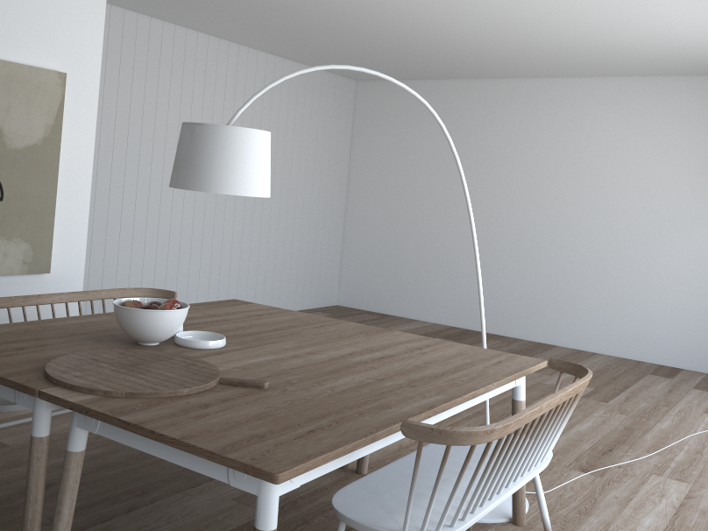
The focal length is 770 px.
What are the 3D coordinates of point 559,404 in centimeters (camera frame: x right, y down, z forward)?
(72, 48, 282)

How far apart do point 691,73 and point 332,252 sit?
441 centimetres

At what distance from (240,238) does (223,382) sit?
5504mm

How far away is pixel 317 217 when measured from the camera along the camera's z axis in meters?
9.25

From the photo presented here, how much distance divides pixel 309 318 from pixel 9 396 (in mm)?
1844

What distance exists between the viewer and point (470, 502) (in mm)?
2471

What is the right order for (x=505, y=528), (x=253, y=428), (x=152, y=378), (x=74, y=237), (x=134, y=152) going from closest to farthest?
(x=253, y=428) < (x=152, y=378) < (x=505, y=528) < (x=74, y=237) < (x=134, y=152)

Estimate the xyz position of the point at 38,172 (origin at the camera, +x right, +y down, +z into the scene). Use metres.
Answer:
(-1.86, -0.55, 4.42)

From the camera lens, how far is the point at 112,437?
2309 millimetres

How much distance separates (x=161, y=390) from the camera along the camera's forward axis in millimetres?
2445

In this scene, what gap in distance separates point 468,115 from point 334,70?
164 cm

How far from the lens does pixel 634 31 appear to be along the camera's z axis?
19.6 ft

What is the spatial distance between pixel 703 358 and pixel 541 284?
1.68 m

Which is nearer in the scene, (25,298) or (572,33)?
(25,298)

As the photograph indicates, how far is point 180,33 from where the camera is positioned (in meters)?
6.93

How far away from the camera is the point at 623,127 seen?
800cm

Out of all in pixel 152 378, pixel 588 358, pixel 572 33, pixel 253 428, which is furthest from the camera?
pixel 588 358

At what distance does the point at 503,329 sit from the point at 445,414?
601 cm

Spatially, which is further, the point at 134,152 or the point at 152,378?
the point at 134,152

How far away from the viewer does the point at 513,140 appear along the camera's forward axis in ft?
28.2

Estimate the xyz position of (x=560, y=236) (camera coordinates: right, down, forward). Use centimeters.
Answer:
(218, -32, 839)

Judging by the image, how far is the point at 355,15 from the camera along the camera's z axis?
6033mm
